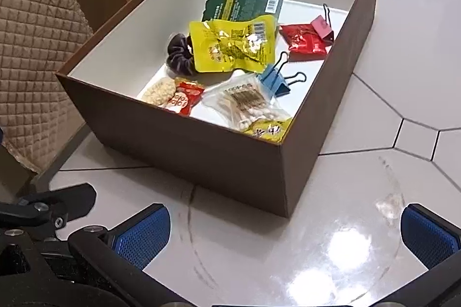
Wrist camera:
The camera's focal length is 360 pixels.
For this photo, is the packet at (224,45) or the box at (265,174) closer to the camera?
Should be the box.

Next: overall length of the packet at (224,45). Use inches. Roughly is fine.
around 4 in

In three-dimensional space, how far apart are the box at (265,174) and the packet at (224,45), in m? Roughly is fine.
They're about 0.22 m apart.

